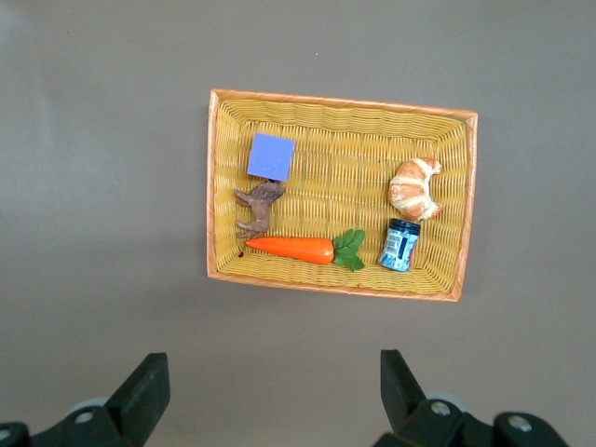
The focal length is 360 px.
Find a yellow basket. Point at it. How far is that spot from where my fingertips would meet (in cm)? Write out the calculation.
Where the fingertips would meet: at (276, 356), depth ≈ 16.4 cm
Yellow basket: at (352, 143), depth ≈ 58.6 cm
Forward = object depth - fingertip depth = 58.6 - 16.4 = 42.2 cm
Right of the fingertips ≈ 9.6 cm
Down from the fingertips ≈ -19.2 cm
Distance = √(forward² + right² + down²) = √(42.2² + 9.6² + (-19.2)²) = 47.3 cm
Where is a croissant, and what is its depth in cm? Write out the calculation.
Pixel: (408, 186)
Edges: (414, 158), (416, 220)
Apparent size = √((416 - 414)² + (220 - 158)²) = 62 px
Physical size ≈ 9.5 cm
Depth = focal length × physical size / apparent size = 360 × 9.5 / 62 = 55.2 cm
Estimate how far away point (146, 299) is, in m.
0.623
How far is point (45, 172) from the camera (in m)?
0.603
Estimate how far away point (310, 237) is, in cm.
60.3
